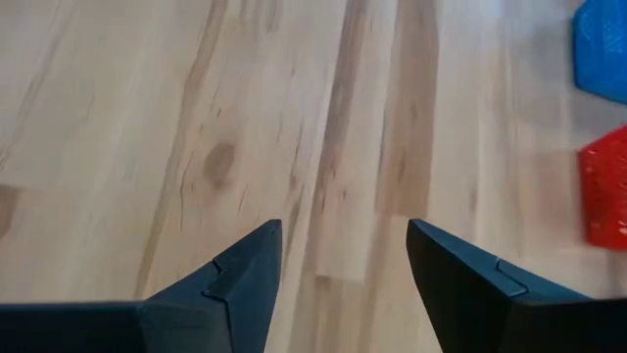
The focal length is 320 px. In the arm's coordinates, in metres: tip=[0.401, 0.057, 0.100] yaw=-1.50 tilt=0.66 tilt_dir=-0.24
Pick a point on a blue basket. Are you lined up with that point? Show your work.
Blue basket: pixel (600, 44)
Where the gripper would land if lowered vertically: (298, 245)
Gap right in the picture ≈ 0.271 m
Gap up in the picture ≈ 0.182 m
Picture right, in the arm's axes = (cos(yaw), sin(yaw)) = (cos(-1.50), sin(-1.50)) = (0.071, -0.997)
Picture up, in the arm's axes = (-sin(yaw), cos(yaw)) = (0.997, 0.071)
Move = gap right * picture right + gap up * picture up = 0.271 * (0.071, -0.997) + 0.182 * (0.997, 0.071) = (0.201, -0.257) m
Target = tip + move = (0.401, 0.057) + (0.201, -0.257) = (0.602, -0.200) m
Distance to move = sqrt(0.201^2 + (-0.257)^2) = 0.326 m
Lined up (within 0.02 m)? 0.326 >= 0.02, so no
